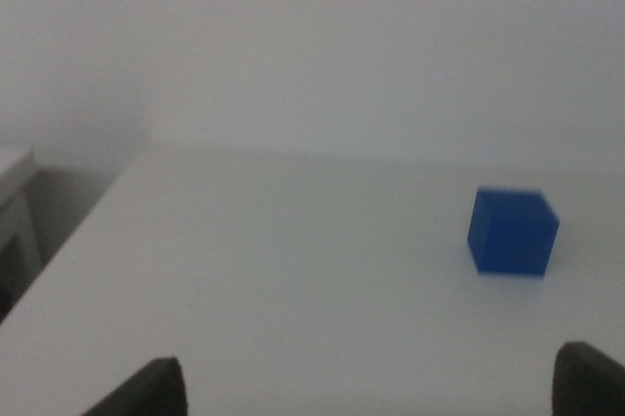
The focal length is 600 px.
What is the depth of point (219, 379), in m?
0.351
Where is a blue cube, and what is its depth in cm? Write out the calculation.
Location: (513, 219)
Edge pixels: (469, 229), (556, 234)
Apparent size = √((556 − 469)² + (234 − 229)²) = 87 px
Real size ≈ 6.7 cm
Depth = focal length × real size / apparent size = 600 × 6.7 / 87 = 46.2 cm
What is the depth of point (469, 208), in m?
0.564
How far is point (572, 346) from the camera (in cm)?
11.3
